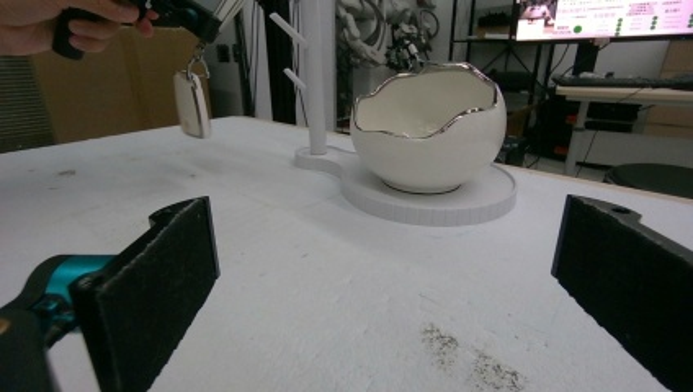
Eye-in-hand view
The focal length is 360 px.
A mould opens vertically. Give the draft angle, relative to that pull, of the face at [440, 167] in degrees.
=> 23
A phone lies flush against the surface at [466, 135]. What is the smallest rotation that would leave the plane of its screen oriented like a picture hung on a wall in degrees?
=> 3
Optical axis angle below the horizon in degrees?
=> 23
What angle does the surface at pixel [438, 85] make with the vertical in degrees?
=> 6
